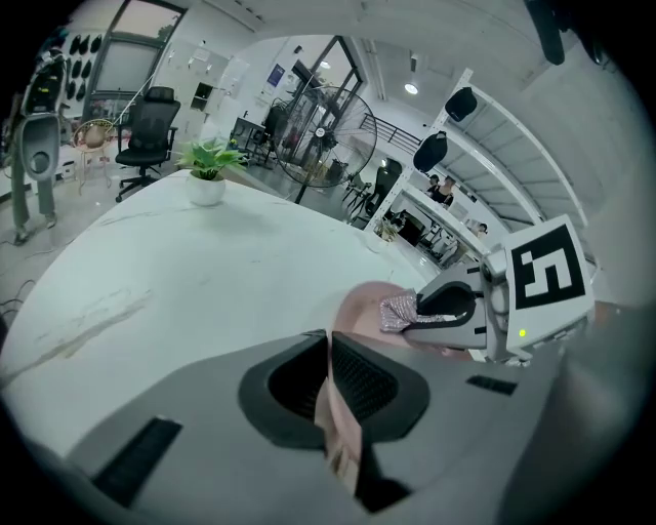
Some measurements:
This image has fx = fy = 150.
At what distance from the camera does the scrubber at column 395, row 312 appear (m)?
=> 0.18 m
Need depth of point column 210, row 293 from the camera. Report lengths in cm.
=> 11 cm
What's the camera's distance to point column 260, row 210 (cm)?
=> 27 cm
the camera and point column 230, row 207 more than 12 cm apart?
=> yes
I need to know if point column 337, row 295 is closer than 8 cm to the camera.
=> no
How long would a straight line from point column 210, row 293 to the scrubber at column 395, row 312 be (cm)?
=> 20 cm
